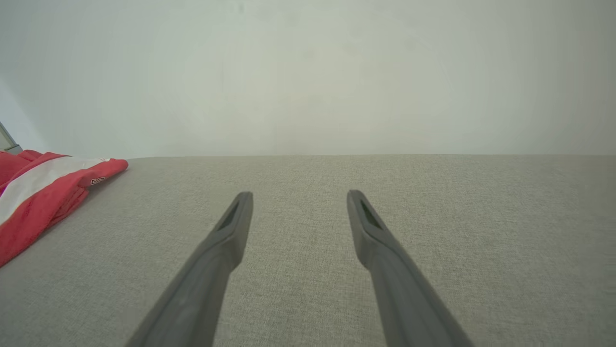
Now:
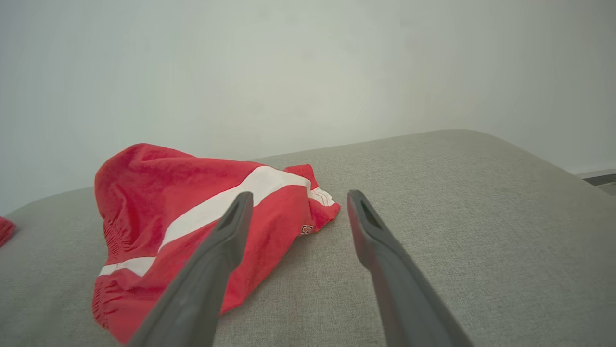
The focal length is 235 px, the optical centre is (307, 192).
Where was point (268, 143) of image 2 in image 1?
[361, 135]
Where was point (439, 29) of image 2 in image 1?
out of view
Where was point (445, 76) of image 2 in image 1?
out of view
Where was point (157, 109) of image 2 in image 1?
[243, 80]
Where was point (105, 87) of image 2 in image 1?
[194, 50]
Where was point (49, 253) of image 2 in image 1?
[109, 242]
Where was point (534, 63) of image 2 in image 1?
out of view
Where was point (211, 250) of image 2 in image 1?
on the gripper
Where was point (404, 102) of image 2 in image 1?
[568, 106]
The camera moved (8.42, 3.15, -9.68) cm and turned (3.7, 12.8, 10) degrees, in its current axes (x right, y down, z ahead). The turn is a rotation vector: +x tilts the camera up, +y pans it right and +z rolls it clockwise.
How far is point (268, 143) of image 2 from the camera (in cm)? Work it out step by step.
Same point in image 1: (361, 135)
Lens distortion: small
With the camera's turn undone = (361, 135) rotated by (-3.7, -12.8, -10) degrees = (298, 148)
Parallax in x = 298 - 268 = 30 px
Pixels from centre = 298 - 307 = -9 px
Depth = (focal length × move right - pixels from centre × move ahead) / parallax = (235 × 8.42 - (-9) × (-9.68)) / 30 = (1978.7 - 87.12) / 30 = 1891.58 / 30 = 63.1 cm
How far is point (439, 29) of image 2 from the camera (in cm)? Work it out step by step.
Same point in image 1: out of view, so can't triangulate
Depth by eye ≈ 49.7 cm
